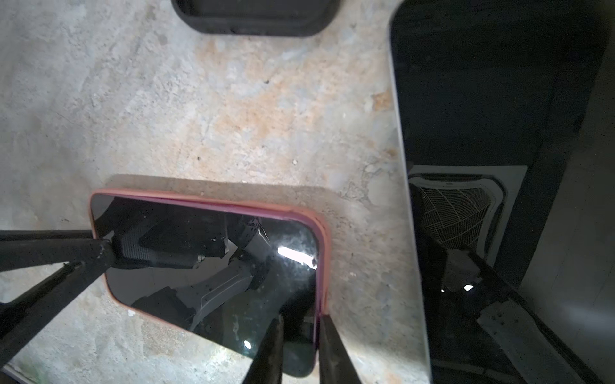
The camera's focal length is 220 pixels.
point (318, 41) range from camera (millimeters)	85
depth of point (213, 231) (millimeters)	101
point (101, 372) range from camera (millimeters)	189
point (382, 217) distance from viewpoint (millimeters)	88
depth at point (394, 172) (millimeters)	84
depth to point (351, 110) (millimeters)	85
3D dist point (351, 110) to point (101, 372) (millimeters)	279
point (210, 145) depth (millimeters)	110
